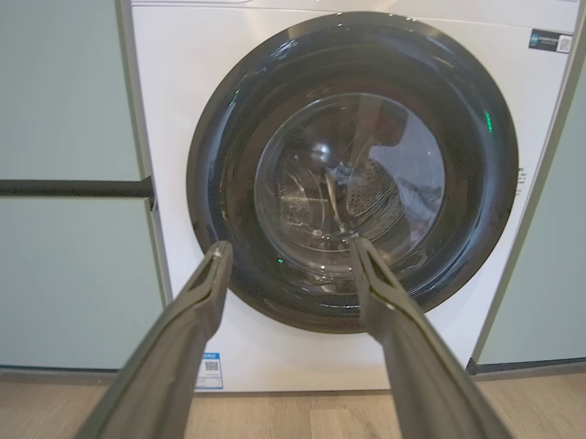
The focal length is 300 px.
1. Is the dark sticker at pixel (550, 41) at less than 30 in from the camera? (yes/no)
yes
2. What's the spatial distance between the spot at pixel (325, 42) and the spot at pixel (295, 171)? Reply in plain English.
Straight line: 7.1 in.
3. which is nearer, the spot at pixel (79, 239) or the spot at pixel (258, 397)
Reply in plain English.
The spot at pixel (79, 239) is nearer.
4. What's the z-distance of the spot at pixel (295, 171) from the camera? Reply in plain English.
The depth is 18.0 in.
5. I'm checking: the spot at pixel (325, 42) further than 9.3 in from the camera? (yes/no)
yes
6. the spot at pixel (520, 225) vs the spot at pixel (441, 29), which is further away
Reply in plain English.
The spot at pixel (520, 225) is the farther one.
